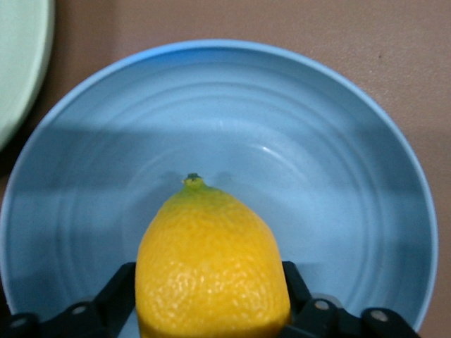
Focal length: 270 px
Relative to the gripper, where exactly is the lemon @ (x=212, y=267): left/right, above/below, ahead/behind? 0.5 cm to the right, 3.7 cm up, 7.2 cm back.
